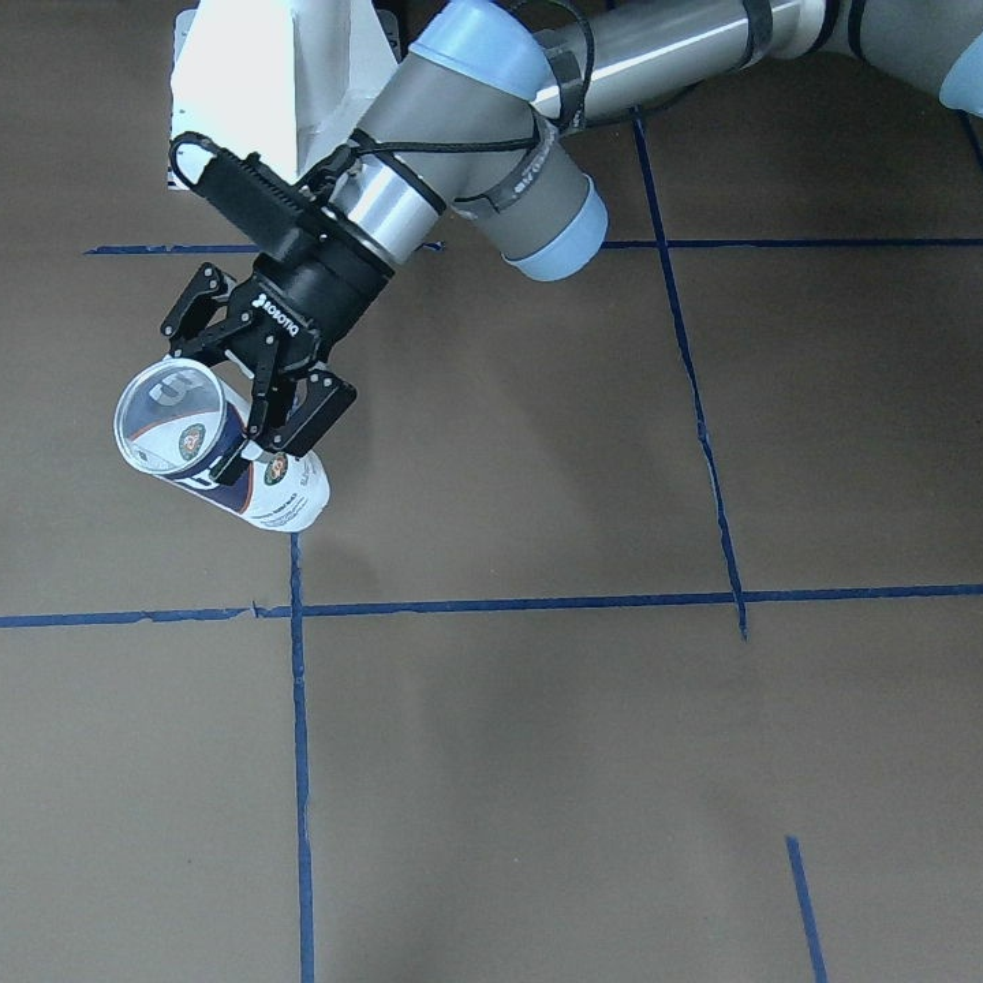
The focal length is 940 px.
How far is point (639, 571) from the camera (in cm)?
86.3
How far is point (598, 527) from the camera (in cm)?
88.3
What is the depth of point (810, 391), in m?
0.956
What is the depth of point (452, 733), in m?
0.796
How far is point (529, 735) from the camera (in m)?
0.801
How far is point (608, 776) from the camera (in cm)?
78.8
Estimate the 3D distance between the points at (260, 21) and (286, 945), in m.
0.835
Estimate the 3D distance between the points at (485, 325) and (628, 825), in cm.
49.6
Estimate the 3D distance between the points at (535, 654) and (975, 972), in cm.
41.2
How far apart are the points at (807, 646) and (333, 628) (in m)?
0.425
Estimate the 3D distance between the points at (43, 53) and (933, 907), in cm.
122.7
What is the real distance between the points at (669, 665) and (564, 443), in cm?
23.1
